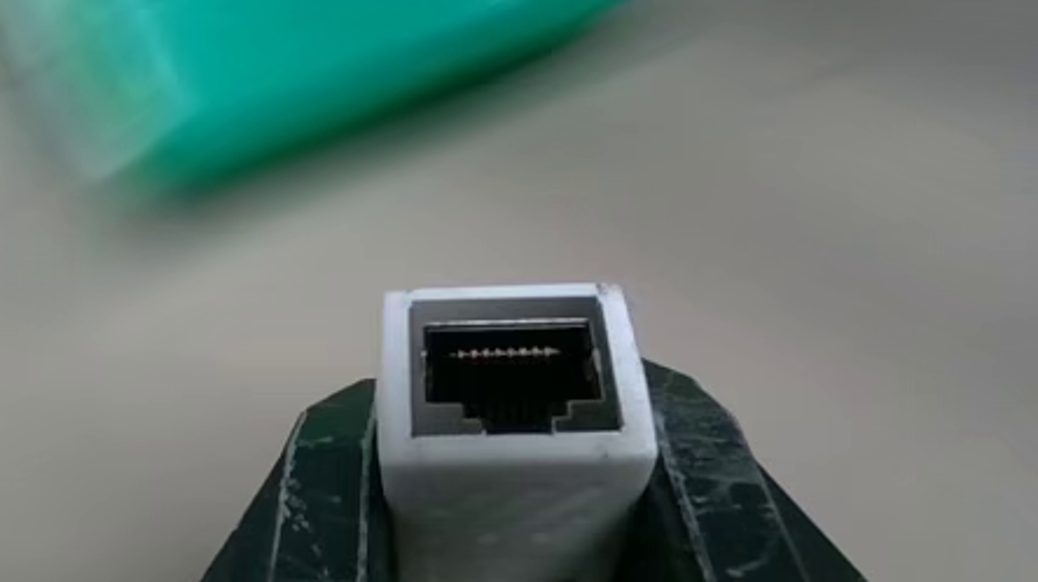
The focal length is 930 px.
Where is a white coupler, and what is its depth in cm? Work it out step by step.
Location: (513, 452)
Endpoints: (382, 472), (655, 460)
Span in pixels = √((655 - 382)² + (472 - 460)²) = 273 px
Physical span ≈ 2.1 cm
Depth = focal length × physical span / span in pixels = 930 × 2.1 / 273 = 7.2 cm
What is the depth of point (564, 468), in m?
0.070
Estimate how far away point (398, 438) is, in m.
0.071
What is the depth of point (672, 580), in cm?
6.5
